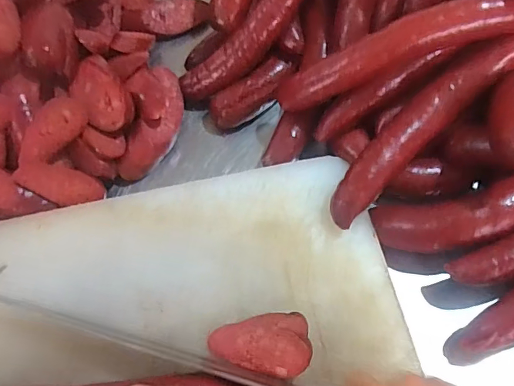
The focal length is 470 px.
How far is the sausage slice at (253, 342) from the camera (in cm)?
35.7
